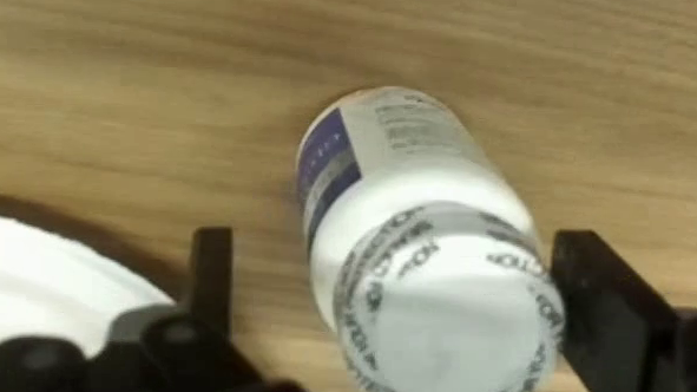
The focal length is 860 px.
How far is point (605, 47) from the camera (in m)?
0.221
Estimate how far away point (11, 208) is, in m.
0.237
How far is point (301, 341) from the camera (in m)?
0.252
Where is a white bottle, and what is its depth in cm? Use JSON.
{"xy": [440, 307], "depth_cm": 14.2}
